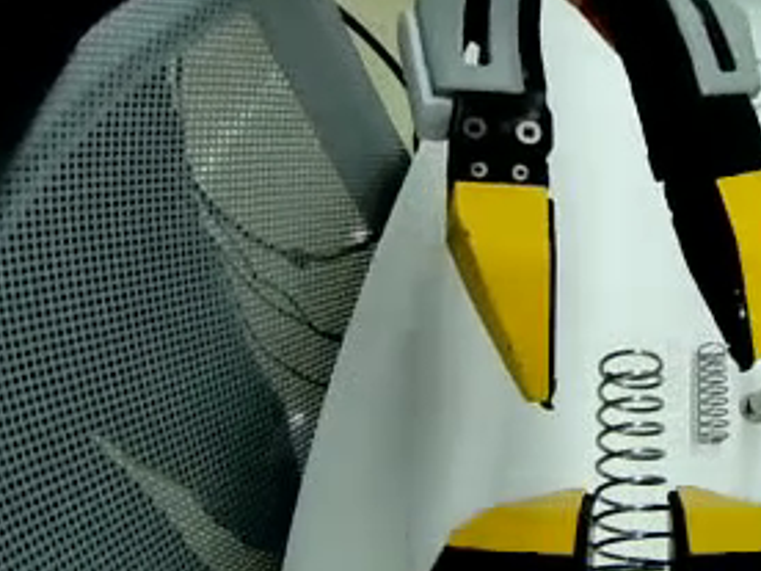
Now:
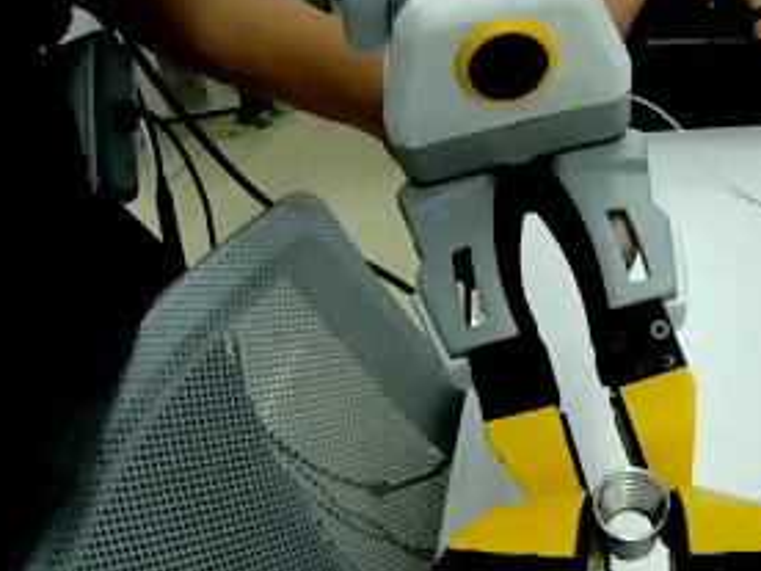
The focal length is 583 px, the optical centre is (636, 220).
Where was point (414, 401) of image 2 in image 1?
[355, 166]
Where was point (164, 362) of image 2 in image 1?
[96, 83]
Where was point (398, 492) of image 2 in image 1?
[319, 265]
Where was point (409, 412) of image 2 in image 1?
[346, 177]
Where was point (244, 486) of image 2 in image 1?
[155, 233]
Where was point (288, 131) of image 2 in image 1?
out of view
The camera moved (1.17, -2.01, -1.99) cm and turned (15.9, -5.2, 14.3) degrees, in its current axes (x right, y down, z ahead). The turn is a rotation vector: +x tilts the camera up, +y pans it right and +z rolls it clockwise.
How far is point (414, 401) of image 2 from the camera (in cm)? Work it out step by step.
Match in image 1: (355, 166)
Lens distortion: too large to triangulate
Estimated depth ≈ 33.9 cm
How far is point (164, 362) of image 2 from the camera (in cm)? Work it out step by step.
Match in image 1: (96, 83)
Lens distortion: too large to triangulate
Estimated depth ≈ 18.9 cm
